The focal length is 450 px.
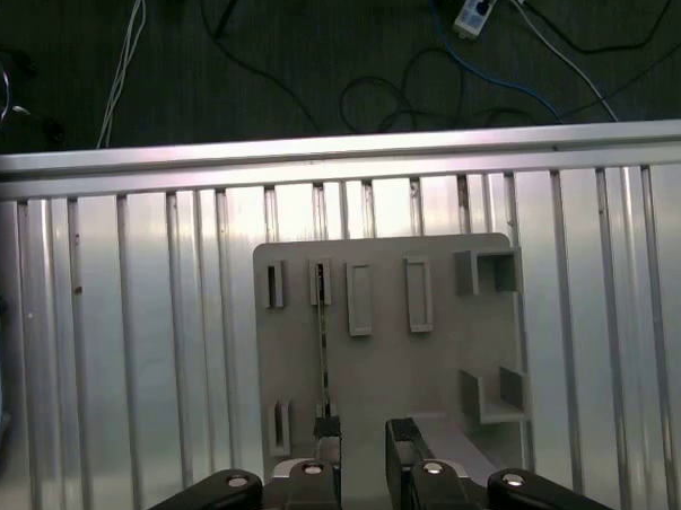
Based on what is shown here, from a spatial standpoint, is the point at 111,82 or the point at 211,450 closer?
the point at 211,450

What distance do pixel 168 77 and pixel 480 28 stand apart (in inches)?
33.67

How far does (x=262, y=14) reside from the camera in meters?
1.221

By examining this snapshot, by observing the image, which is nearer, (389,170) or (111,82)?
(389,170)

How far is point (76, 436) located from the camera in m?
0.347

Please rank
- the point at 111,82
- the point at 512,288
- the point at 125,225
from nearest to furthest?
the point at 512,288, the point at 125,225, the point at 111,82

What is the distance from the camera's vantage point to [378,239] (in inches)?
14.11

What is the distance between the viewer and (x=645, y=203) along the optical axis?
0.381 meters

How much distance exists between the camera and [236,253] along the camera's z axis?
362 mm

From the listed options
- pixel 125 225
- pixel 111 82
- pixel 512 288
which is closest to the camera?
pixel 512 288

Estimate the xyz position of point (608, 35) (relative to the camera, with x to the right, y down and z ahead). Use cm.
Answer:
(75.6, -62.1, 126.7)

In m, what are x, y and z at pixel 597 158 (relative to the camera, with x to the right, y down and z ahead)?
(0.218, -0.082, 0.378)

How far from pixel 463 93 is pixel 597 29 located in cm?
43.6

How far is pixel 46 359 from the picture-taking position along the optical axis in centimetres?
34.9

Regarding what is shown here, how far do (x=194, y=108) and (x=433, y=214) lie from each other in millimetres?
1015

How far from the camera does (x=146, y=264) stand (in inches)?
14.10

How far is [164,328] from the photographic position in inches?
13.98

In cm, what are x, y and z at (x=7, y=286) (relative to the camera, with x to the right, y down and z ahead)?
(-26.5, 2.5, 34.9)

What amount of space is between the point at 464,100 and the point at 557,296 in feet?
3.235

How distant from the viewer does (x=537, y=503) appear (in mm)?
99

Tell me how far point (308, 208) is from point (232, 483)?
281mm

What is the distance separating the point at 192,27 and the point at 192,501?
53.43 inches
